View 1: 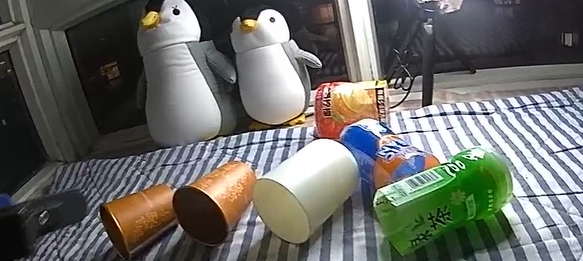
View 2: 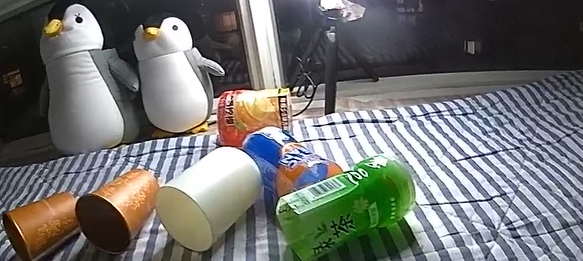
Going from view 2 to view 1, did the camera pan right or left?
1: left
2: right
1

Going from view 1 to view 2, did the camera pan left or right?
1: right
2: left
1

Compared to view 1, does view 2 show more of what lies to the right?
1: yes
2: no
1

